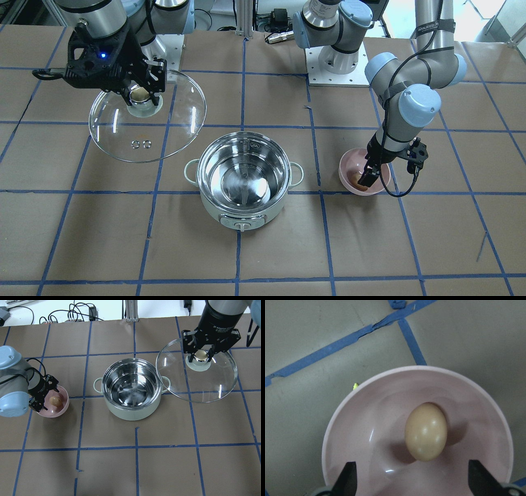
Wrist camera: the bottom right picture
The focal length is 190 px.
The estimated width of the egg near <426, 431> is 4.1 cm.
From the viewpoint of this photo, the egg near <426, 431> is 17.4 cm away.
